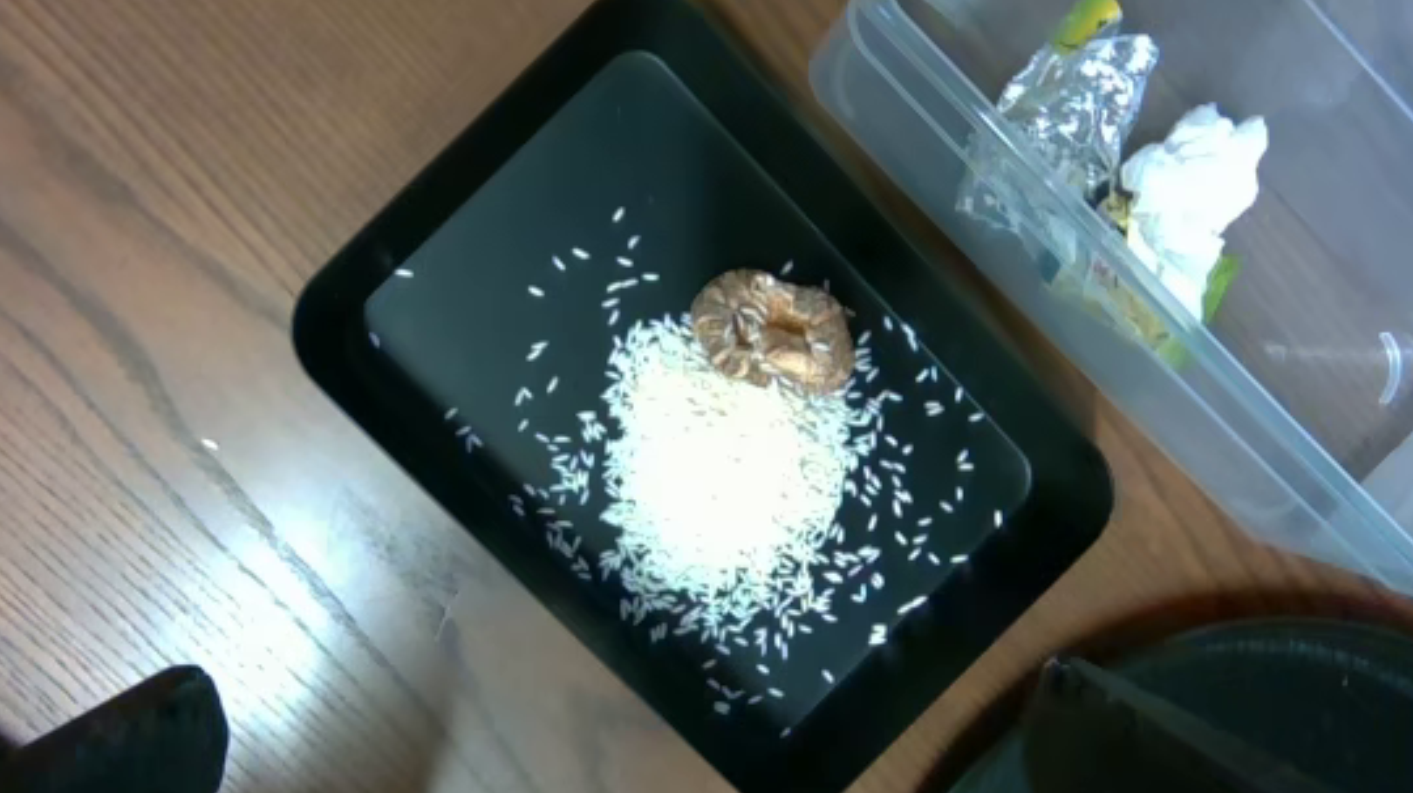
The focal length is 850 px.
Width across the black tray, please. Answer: 19.7 cm
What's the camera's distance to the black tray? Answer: 33.1 cm
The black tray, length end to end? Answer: 28.1 cm
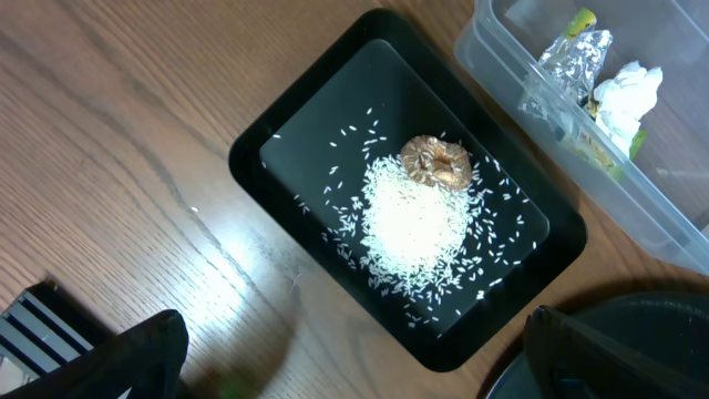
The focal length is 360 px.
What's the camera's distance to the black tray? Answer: 32.1 cm
